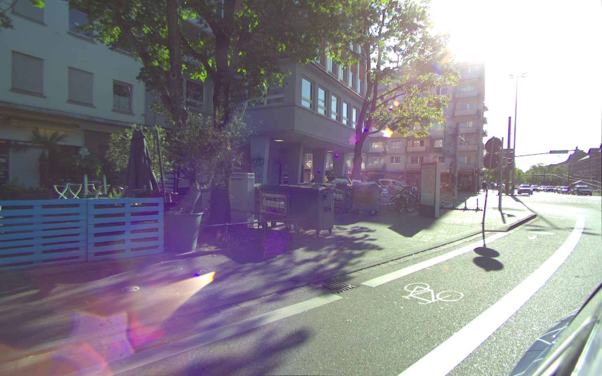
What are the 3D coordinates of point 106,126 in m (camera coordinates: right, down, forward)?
(-9.35, -2.75, 15.24)

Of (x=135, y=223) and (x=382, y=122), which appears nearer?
(x=135, y=223)

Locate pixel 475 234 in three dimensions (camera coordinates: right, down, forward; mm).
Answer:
(5429, 1468, 9491)

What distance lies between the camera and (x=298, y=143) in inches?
892

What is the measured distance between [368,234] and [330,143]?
15.3 meters

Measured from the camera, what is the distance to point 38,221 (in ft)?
15.4

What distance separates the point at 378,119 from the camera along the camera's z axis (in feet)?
52.1

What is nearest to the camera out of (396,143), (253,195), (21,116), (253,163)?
(253,195)

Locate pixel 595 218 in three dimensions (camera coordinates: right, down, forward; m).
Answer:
(13.27, 1.47, 13.82)

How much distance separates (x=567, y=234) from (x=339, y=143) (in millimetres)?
15292

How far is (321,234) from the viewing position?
8390mm

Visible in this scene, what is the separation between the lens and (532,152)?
46.3 meters

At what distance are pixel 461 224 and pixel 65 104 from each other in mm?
17210

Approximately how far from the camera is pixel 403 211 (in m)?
15.0

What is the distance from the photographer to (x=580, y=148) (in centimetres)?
4331

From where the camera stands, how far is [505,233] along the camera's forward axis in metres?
9.77

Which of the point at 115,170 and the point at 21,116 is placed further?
the point at 21,116

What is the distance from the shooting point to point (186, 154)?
612cm

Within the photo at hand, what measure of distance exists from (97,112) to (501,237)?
17.4 metres

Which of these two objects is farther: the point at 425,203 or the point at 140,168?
the point at 425,203

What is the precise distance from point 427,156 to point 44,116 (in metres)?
53.0

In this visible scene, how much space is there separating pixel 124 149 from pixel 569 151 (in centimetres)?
5603

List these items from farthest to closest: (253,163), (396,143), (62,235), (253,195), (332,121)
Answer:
(396,143) > (332,121) > (253,163) > (253,195) > (62,235)
